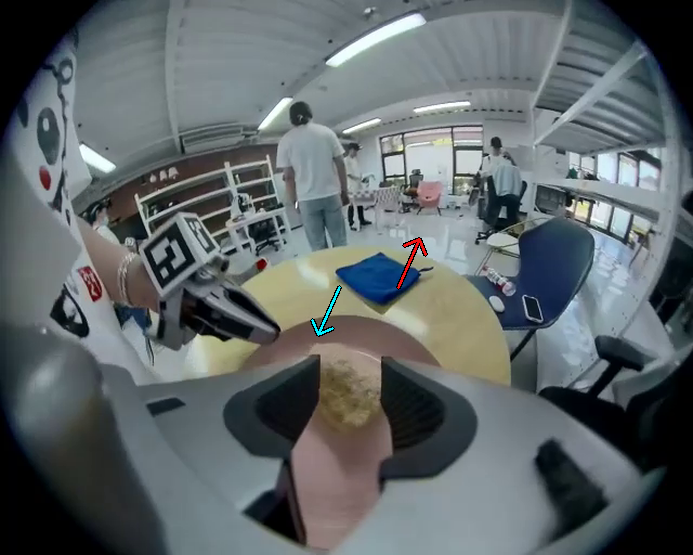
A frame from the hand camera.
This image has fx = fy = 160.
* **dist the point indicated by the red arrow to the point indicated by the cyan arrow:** 2.85 meters
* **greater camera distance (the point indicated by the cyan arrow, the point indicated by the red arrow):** the point indicated by the red arrow
